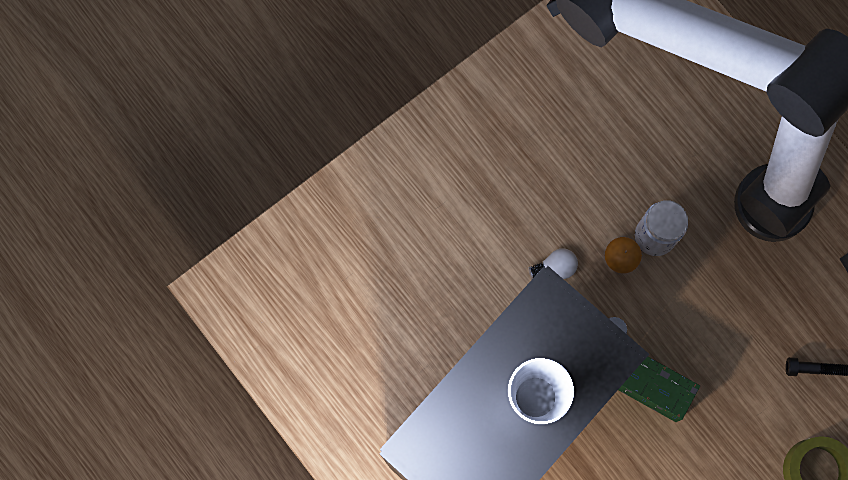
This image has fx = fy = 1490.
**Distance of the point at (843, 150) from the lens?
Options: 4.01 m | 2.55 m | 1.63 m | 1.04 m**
2.55 m

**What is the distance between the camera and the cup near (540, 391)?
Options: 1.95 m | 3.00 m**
1.95 m

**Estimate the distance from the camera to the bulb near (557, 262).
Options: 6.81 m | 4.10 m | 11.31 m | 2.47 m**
2.47 m

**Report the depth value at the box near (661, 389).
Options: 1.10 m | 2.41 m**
2.41 m

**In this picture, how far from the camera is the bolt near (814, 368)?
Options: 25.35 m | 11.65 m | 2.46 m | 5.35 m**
2.46 m

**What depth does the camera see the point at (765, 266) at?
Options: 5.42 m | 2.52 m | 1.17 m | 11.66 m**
2.52 m

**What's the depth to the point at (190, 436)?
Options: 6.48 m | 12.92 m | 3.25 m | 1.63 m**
3.25 m

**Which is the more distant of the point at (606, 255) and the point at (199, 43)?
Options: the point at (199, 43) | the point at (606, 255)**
the point at (199, 43)

